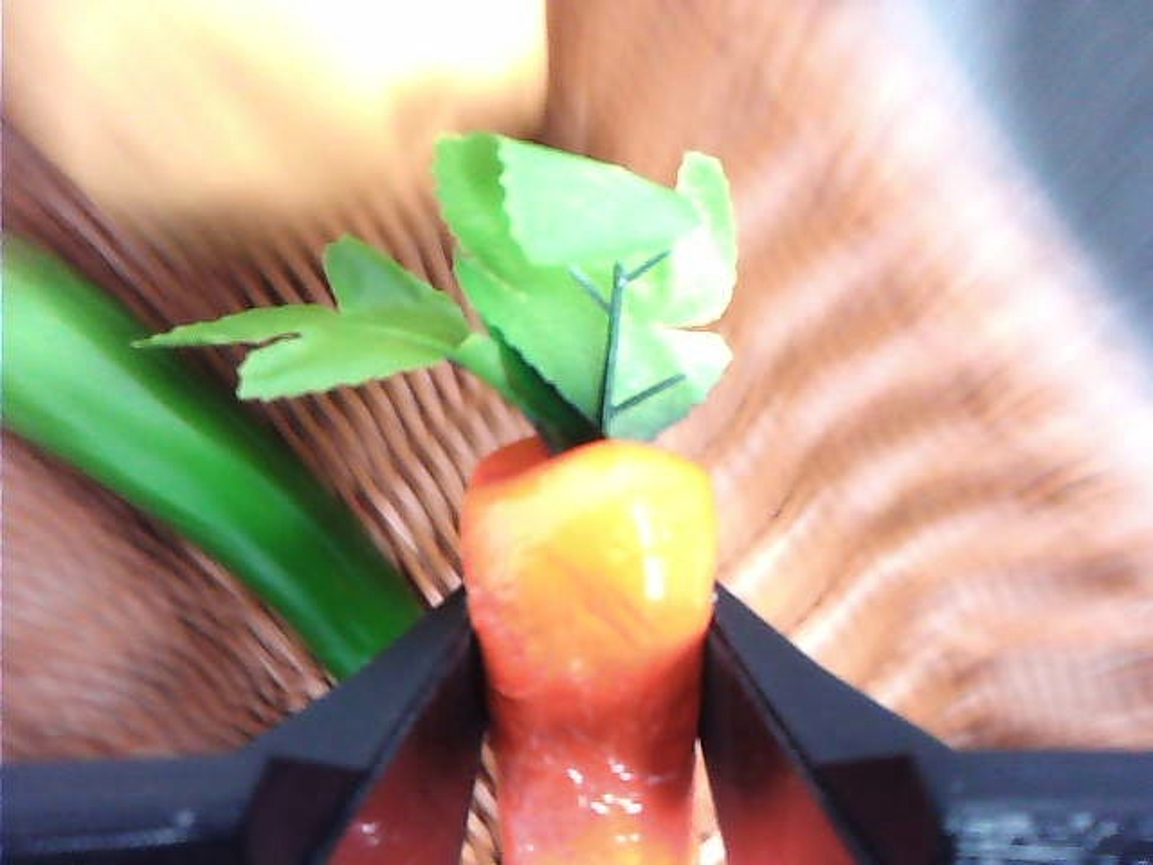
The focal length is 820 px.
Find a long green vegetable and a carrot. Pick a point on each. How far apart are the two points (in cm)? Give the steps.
Long green vegetable: at (121, 409), depth ≈ 15.4 cm
Carrot: at (586, 541), depth ≈ 9.5 cm
Offset across the image ≈ 8.9 cm
Depth offset = 15.4 - 9.5 = 5.9 cm
Distance = √(offset across the image² + depth offset²) = √(8.9² + 5.9²) = 10.7 cm
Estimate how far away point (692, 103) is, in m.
0.16
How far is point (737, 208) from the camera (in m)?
0.17
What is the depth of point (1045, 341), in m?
0.15
